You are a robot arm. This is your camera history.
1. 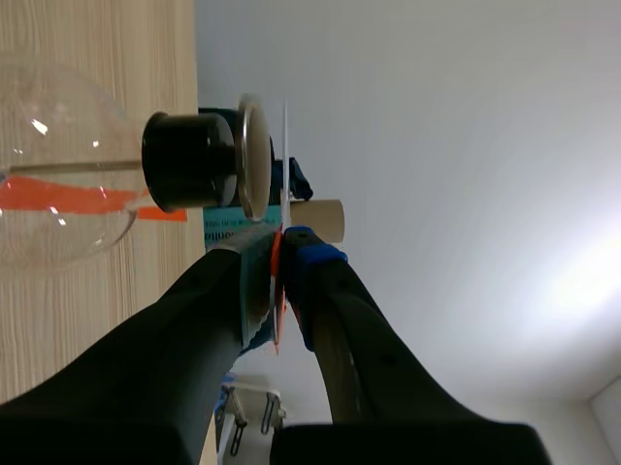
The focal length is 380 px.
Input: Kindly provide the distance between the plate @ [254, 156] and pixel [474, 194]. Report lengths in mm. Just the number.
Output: 1142
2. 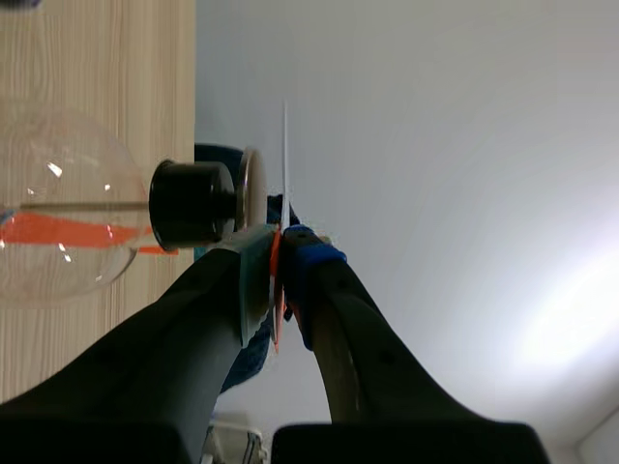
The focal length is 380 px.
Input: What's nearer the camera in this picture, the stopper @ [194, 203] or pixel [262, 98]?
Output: stopper @ [194, 203]
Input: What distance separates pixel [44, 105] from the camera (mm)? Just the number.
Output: 250
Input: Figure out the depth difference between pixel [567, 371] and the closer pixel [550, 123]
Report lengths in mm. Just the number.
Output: 691
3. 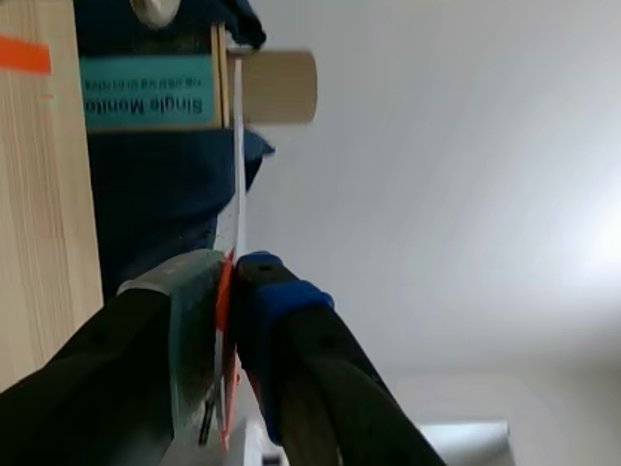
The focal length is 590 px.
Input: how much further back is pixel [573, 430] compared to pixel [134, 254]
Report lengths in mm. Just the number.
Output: 1797
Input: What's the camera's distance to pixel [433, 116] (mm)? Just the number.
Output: 1246
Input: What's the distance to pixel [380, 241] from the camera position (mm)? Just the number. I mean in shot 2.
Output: 1212
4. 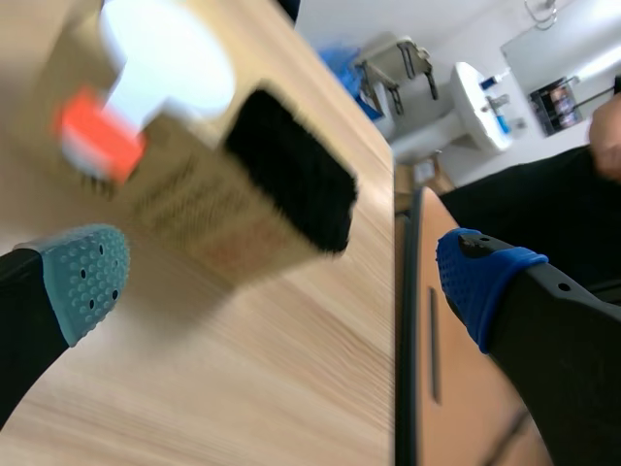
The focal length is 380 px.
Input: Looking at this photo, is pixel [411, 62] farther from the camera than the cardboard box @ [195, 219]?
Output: Yes
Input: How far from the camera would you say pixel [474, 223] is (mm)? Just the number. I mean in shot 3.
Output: 1567
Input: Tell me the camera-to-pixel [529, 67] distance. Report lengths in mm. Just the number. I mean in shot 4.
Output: 2354
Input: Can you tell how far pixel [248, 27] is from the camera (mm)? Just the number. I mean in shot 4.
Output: 460
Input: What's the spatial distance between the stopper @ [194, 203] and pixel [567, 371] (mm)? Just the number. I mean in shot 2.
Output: 2033
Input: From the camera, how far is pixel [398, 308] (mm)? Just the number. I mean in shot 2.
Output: 1418
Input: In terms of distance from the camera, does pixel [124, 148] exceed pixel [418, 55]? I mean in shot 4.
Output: No
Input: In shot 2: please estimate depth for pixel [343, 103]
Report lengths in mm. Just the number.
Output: 961
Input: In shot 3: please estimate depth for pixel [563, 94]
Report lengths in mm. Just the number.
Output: 1196
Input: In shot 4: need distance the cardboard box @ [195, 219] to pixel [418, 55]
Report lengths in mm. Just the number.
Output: 2168
